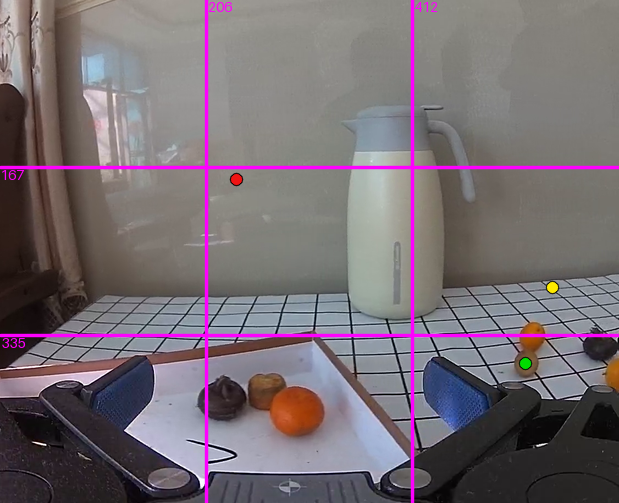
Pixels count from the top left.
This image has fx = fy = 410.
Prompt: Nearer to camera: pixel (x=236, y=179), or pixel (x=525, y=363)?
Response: pixel (x=525, y=363)

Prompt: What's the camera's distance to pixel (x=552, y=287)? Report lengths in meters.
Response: 0.59

